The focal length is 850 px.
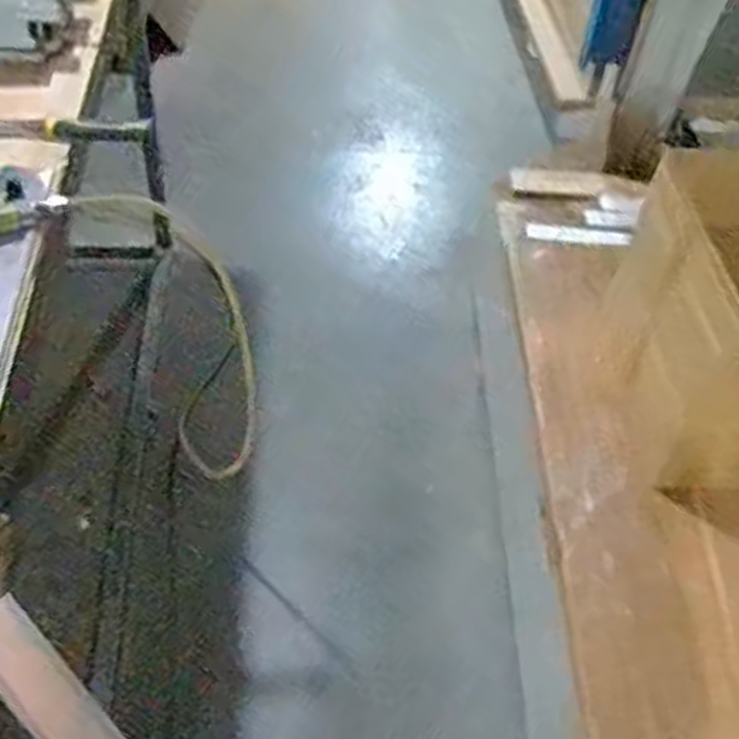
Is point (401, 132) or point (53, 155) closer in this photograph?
point (53, 155)

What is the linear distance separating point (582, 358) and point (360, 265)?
36.53 inches

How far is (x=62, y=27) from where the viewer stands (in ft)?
4.296

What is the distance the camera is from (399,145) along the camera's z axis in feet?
9.112

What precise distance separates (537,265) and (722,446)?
2.149ft

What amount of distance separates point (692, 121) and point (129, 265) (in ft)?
4.825

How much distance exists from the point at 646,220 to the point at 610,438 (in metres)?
0.395

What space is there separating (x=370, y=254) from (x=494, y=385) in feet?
1.988

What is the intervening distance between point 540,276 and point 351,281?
642mm

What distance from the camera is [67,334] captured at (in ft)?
6.864

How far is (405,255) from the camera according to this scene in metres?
2.416

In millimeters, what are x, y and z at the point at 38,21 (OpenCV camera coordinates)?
(-485, -507, 1278)

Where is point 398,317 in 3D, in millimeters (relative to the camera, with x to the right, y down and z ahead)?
(80, -138, 2334)

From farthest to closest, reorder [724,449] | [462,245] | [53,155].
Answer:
[462,245] → [724,449] → [53,155]

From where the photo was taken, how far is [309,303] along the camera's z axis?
2.412 metres

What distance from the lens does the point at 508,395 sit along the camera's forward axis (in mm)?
2034

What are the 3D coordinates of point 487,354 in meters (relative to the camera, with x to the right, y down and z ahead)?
(0.285, -0.033, 2.050)

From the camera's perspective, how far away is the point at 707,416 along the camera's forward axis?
149.7 cm

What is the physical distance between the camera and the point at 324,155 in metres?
2.716

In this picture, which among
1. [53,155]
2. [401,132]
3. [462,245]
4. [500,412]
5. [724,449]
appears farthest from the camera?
[401,132]

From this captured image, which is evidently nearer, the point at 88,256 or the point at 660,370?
the point at 660,370

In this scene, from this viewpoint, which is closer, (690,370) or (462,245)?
(690,370)

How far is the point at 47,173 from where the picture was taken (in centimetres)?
110.4
